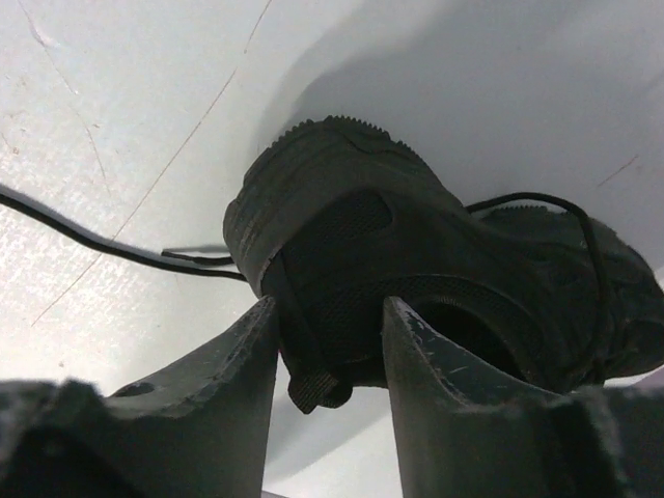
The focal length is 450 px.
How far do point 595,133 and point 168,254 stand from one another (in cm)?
23.6

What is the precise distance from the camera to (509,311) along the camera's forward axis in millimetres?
166

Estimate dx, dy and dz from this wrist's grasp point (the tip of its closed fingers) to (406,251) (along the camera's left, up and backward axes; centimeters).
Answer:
(-2.7, 1.7, -0.7)

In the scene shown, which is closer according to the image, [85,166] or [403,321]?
[403,321]

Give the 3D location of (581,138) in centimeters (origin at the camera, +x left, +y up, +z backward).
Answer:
(-13.3, 5.9, -23.6)

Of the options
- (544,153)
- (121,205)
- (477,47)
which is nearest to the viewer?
(477,47)

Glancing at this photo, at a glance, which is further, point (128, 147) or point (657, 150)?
point (657, 150)

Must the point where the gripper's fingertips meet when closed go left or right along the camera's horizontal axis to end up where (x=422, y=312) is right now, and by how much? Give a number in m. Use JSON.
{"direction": "right", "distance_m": 0.033}

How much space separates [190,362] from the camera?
0.091 meters

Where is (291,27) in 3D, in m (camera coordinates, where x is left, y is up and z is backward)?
(0.017, 0.090, -0.180)

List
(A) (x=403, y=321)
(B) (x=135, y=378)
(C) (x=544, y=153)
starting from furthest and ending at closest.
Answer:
(B) (x=135, y=378), (C) (x=544, y=153), (A) (x=403, y=321)

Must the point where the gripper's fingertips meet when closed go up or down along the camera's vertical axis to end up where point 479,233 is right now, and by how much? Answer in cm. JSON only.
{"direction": "up", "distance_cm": 2.4}

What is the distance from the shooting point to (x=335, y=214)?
16.1 centimetres

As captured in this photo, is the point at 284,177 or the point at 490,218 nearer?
the point at 284,177

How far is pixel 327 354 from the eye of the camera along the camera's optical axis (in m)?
0.145

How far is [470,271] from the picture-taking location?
16.1cm

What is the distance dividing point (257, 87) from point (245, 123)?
0.018 meters

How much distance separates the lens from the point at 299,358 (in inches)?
5.81

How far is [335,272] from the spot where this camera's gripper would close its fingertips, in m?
0.011

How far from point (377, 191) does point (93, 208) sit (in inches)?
5.57

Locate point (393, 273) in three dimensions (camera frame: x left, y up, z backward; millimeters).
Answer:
(-21, -8, -152)

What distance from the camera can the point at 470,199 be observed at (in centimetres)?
24.9

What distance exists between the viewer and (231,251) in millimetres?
199

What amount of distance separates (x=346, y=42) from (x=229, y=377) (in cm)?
15.4

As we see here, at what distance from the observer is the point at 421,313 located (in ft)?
0.522

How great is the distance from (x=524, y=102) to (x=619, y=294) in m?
0.115

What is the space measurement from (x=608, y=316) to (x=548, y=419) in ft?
0.721
